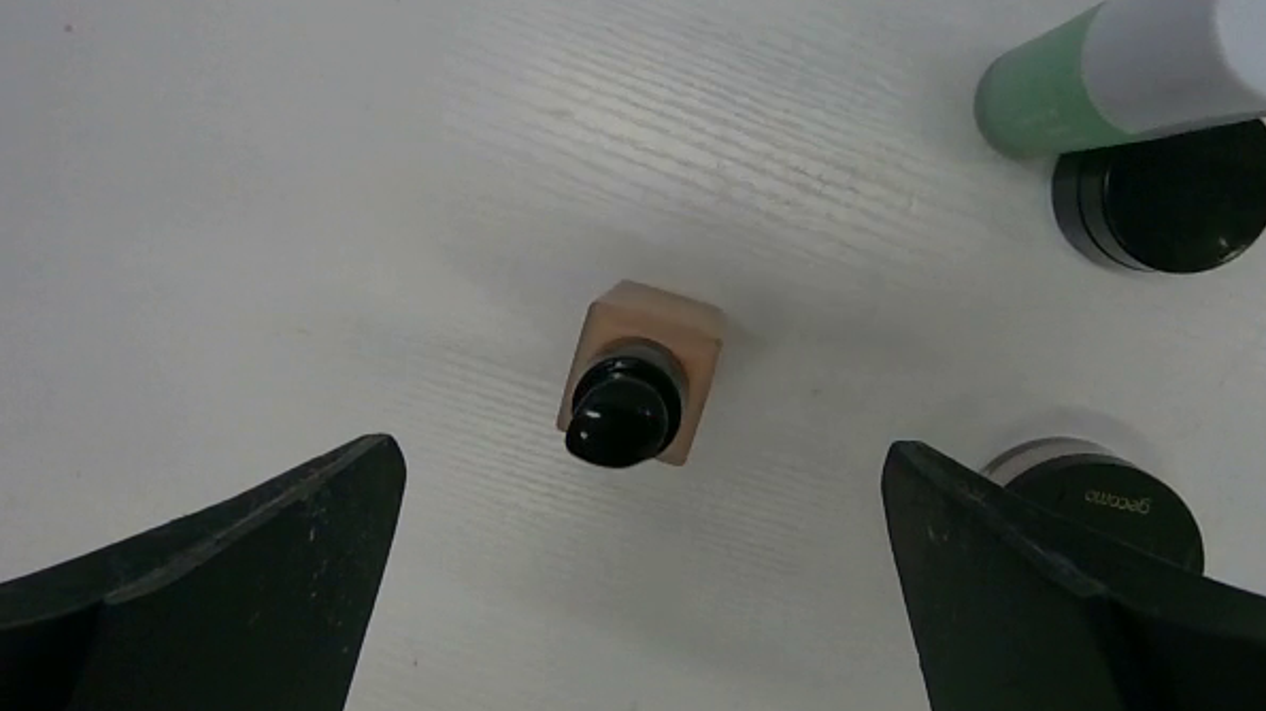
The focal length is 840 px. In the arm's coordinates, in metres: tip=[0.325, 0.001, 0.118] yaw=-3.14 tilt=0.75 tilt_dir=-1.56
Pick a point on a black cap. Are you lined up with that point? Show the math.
Black cap: at (1179, 203)
Where the gripper would land if it went straight down: (644, 446)
Offset right in the picture ≈ 0.132 m
Offset up in the picture ≈ 0.050 m
Picture right, in the arm's axes = (cos(yaw), sin(yaw)) = (cos(-3.14), sin(-3.14)) = (-1.000, -0.002)
Picture up, in the arm's axes = (-sin(yaw), cos(yaw)) = (0.002, -1.000)
Move = offset right × picture right + offset up × picture up = 0.132 × (-1.000, -0.002) + 0.050 × (0.002, -1.000) = (-0.132, -0.050) m
Goal = tip + move = (0.325, 0.001) + (-0.132, -0.050) = (0.193, -0.049) m
Distance to move = √((-0.132)² + (-0.050)²) = 0.141 m
Lined up (within 0.02 m)? 0.141 ≥ 0.02, so no
